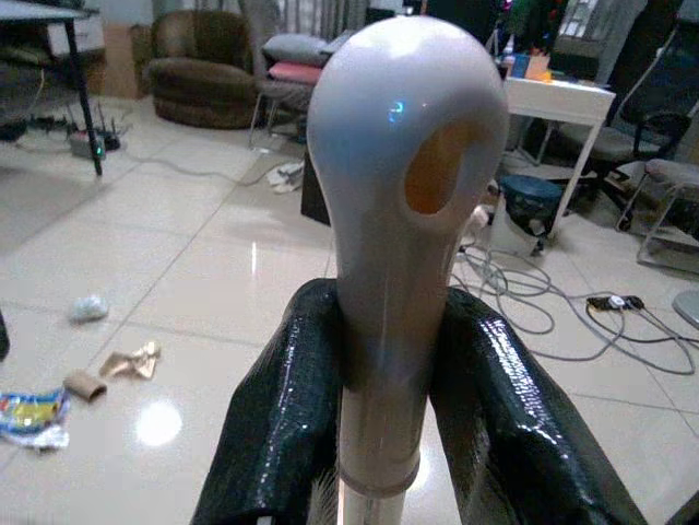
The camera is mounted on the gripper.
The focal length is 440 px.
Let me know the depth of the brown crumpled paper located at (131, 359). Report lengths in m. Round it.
1.10

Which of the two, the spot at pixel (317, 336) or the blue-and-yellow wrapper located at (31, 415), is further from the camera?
blue-and-yellow wrapper located at (31, 415)

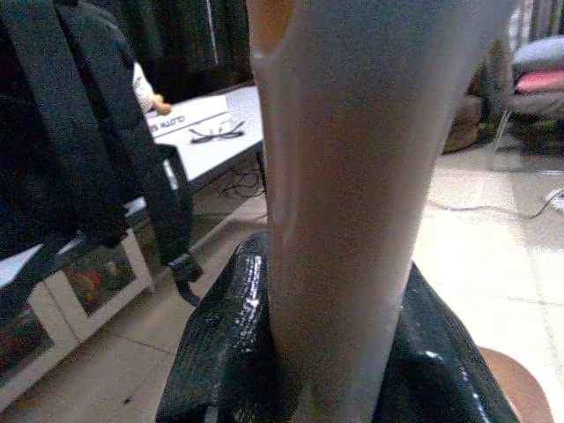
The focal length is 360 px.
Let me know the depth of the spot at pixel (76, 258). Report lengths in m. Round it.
0.46

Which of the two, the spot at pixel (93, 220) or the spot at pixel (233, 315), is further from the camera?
spot at pixel (93, 220)

